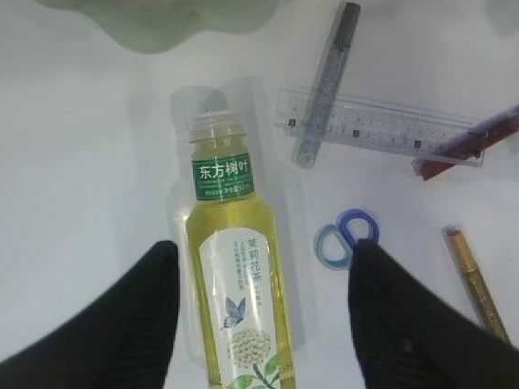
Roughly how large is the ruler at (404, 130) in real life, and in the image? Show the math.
Real span ≈ 16.9 cm
Endpoints: (276, 110), (486, 143)
Apparent span = √((486 − 276)² + (143 − 110)²) = 213 px
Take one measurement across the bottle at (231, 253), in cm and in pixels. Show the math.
Real span ≈ 5.6 cm
Endpoints: (192, 259), (277, 247)
Apparent span = √((277 − 192)² + (259 − 247)²) = 86 px
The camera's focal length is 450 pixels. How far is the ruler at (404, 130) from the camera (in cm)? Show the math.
Depth = focal length × real span / apparent span = 450 × 16.9 / 213 = 35.7 cm
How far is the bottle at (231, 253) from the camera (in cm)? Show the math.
Depth = focal length × real span / apparent span = 450 × 5.6 / 86 = 29.3 cm
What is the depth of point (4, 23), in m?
0.32
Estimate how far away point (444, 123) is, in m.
0.36
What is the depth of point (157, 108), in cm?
33.7
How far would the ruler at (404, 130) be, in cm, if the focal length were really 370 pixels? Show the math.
Depth = focal length × real span / apparent span = 370 × 16.9 / 213 = 29.4 cm
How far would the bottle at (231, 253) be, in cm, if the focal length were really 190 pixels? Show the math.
Depth = focal length × real span / apparent span = 190 × 5.6 / 86 = 12.4 cm
